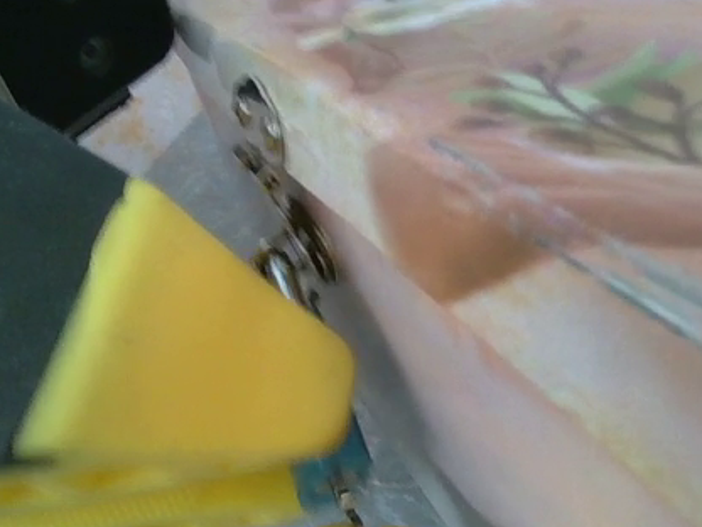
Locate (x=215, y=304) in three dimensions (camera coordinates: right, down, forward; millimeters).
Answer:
(-16, 5, 80)

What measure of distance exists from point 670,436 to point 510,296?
0.063 ft

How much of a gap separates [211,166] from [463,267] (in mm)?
468

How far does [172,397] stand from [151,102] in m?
0.62

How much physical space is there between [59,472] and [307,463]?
34 mm

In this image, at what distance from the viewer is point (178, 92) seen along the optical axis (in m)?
0.66

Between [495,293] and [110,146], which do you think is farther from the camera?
[110,146]

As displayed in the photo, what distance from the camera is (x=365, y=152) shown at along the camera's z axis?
0.08m

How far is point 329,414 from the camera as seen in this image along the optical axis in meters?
0.09

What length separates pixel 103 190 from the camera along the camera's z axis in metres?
0.08

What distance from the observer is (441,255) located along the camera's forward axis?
70mm

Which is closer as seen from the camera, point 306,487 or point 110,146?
point 306,487

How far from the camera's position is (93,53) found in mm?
142

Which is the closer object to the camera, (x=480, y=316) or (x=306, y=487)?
(x=480, y=316)

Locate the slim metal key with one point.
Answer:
(348, 505)

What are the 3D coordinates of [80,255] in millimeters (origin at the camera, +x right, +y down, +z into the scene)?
(-31, -1, 76)

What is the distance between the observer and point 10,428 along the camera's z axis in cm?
6.7

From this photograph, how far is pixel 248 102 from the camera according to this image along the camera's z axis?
0.384ft
